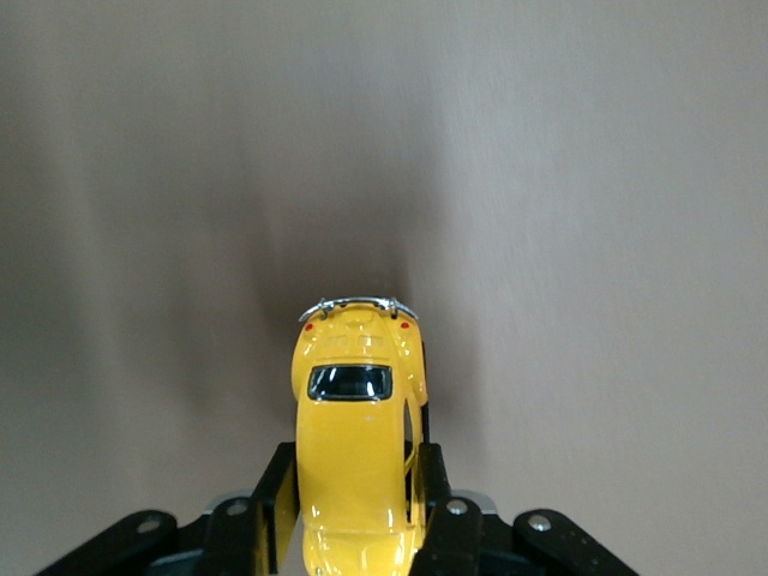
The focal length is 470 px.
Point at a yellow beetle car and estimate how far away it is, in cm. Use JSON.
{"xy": [358, 378], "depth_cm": 14.3}
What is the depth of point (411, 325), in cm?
15.8
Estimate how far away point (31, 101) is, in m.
0.167
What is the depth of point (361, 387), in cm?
14.3
